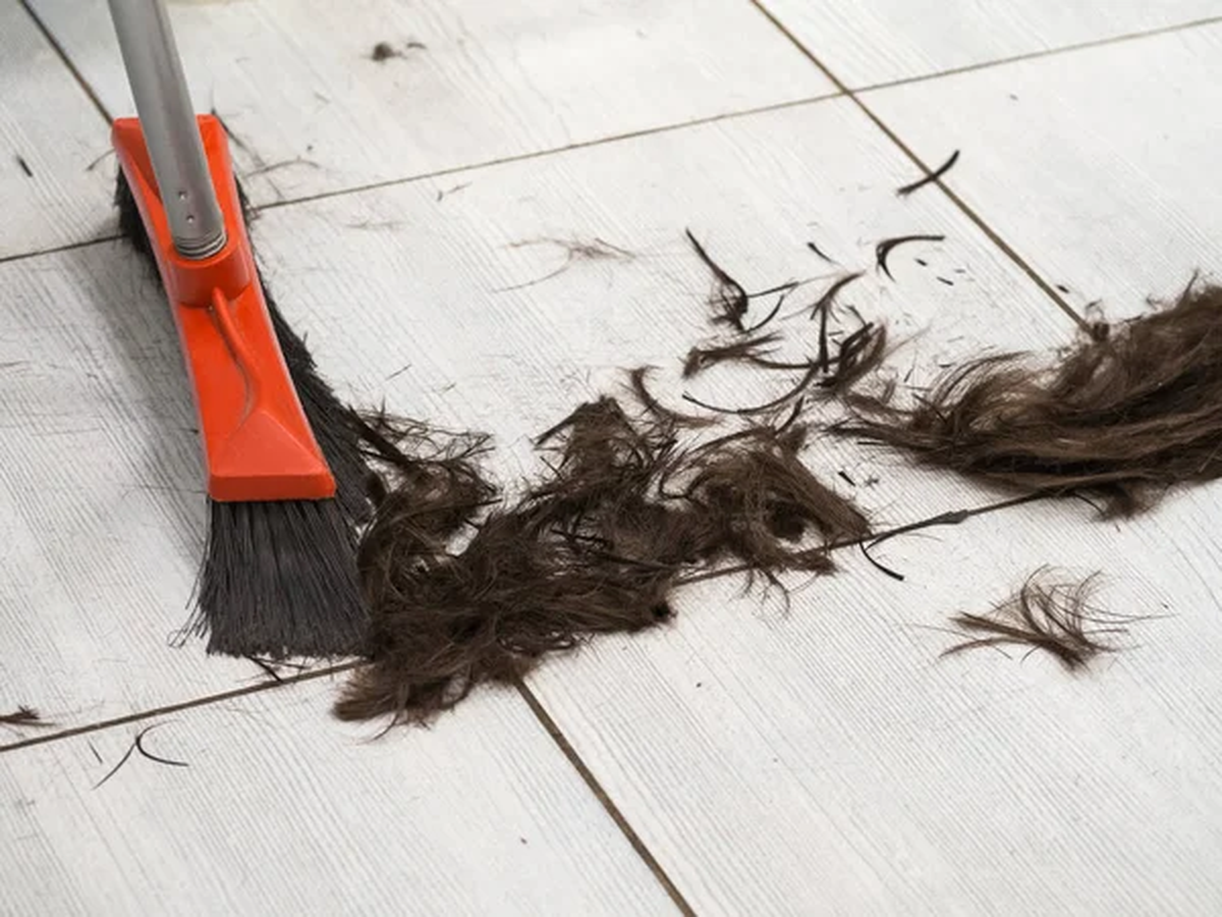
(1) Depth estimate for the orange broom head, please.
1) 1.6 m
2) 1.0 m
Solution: 1
